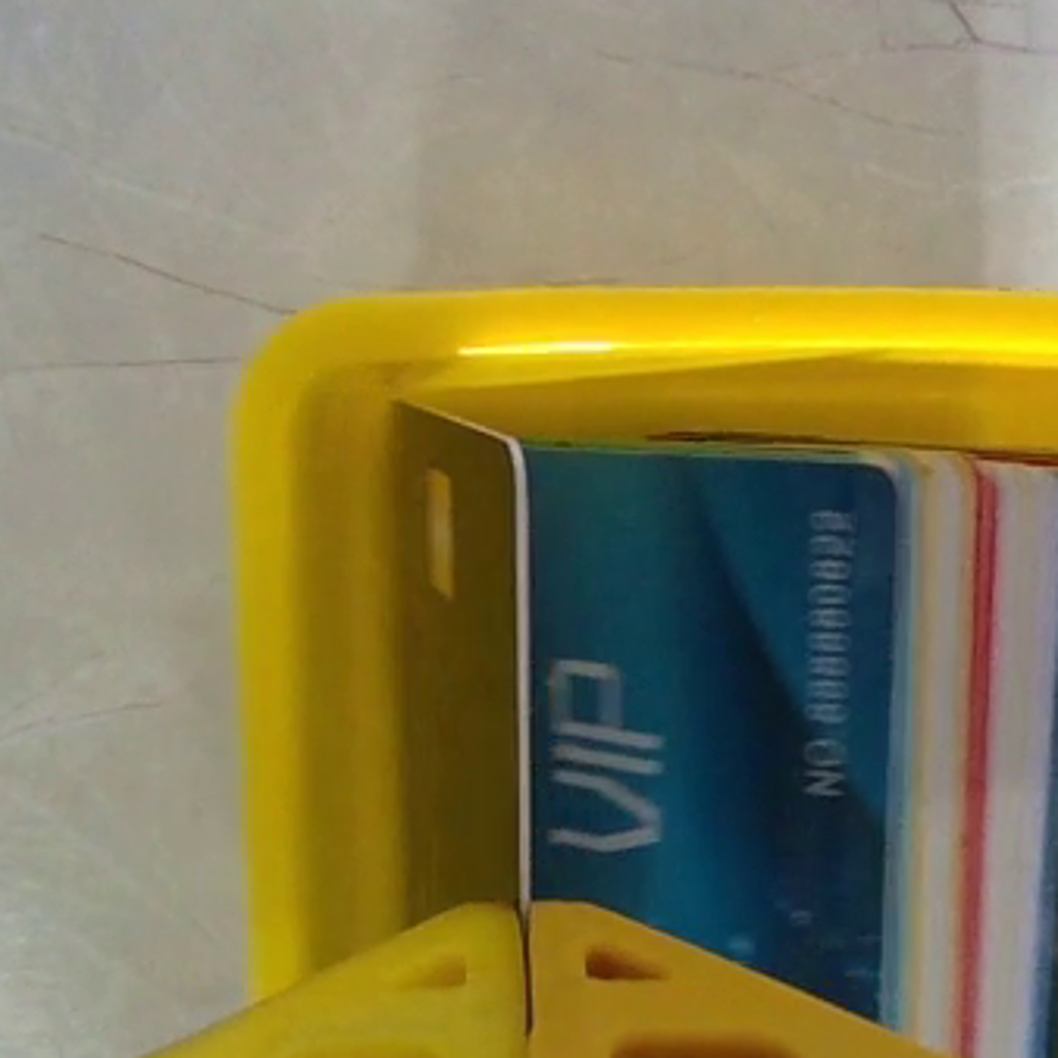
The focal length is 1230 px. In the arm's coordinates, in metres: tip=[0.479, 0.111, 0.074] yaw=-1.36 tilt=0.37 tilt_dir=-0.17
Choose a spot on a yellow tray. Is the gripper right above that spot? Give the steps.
Yellow tray: at (993, 370)
Spot straight below the gripper: (472, 795)
Gap right in the image ≈ 0.061 m
Gap up in the image ≈ 0.044 m
Image right, in the arm's axes = (cos(yaw), sin(yaw)) = (cos(-1.36), sin(-1.36)) = (0.209, -0.978)
Image up, in the arm's axes = (-sin(yaw), cos(yaw)) = (0.978, 0.209)
Move = gap right * image right + gap up * image up = 0.061 * (0.209, -0.978) + 0.044 * (0.978, 0.209) = (0.056, -0.050) m
New position = tip + move = (0.479, 0.111) + (0.056, -0.050) = (0.535, 0.061) m
Length of the move = sqrt(0.056^2 + (-0.050)^2) = 0.075 m
Lined up (within 0.02 m)? 0.075 >= 0.02, so no
